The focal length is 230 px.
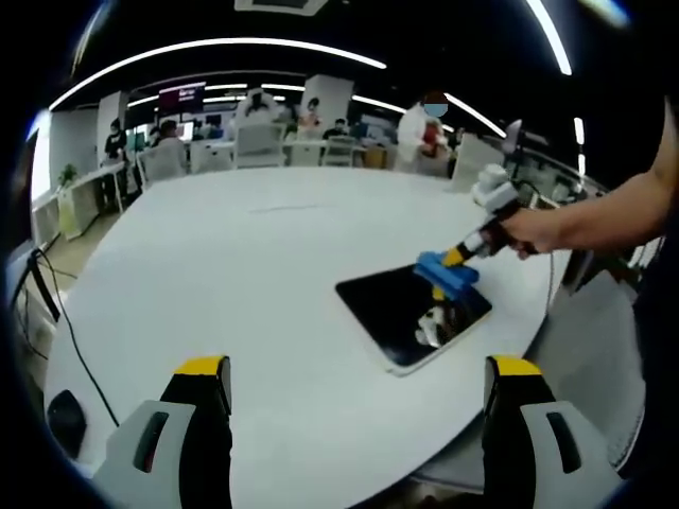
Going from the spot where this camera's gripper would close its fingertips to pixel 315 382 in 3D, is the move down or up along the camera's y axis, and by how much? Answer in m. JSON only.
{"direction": "down", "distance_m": 0.073}

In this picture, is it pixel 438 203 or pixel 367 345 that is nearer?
pixel 367 345

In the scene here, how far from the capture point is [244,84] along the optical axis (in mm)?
3799

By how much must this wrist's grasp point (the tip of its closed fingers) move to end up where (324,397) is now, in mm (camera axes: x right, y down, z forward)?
(-23, 83, 63)

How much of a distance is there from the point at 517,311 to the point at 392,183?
2.802 ft

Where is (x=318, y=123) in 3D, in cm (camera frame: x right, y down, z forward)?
(-68.1, -285.8, 413.2)

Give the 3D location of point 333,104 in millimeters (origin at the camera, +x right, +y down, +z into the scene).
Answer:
(-446, -3963, 4813)

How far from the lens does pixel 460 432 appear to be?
0.514 feet

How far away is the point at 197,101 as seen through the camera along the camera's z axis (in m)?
1.675

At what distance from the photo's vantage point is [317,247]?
42.3 cm

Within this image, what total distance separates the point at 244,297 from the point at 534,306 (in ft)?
1.753

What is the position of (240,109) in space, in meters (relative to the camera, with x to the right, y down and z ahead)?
(-1.137, -1.529, 1.737)

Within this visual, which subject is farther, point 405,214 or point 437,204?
point 437,204

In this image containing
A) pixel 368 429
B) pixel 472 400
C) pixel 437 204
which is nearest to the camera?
pixel 368 429

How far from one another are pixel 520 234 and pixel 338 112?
19.608 feet

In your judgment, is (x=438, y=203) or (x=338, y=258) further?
(x=438, y=203)

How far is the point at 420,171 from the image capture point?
163.8 cm

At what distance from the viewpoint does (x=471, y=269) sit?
369 millimetres

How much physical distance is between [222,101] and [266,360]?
6110 millimetres

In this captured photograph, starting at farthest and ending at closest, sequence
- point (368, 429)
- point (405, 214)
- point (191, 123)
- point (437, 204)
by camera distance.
point (191, 123), point (437, 204), point (405, 214), point (368, 429)

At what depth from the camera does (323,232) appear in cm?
48.0

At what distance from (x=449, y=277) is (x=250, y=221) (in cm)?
43.7

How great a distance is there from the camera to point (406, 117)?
60.35 inches

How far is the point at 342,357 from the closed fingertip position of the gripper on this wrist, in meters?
0.121

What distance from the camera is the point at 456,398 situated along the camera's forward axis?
0.634ft

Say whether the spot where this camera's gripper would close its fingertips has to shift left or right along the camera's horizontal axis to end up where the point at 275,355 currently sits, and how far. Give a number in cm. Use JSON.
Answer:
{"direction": "left", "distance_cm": 7.9}

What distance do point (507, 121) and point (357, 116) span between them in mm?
3850
